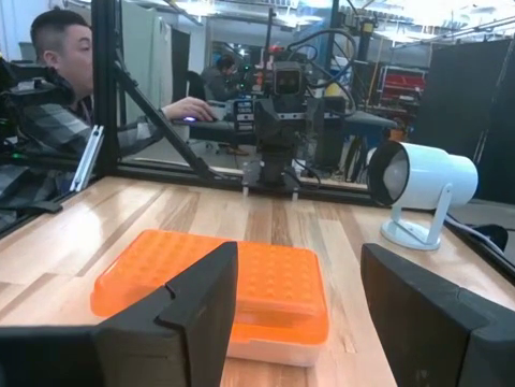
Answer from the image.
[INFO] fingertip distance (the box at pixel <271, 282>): 22.6 centimetres.
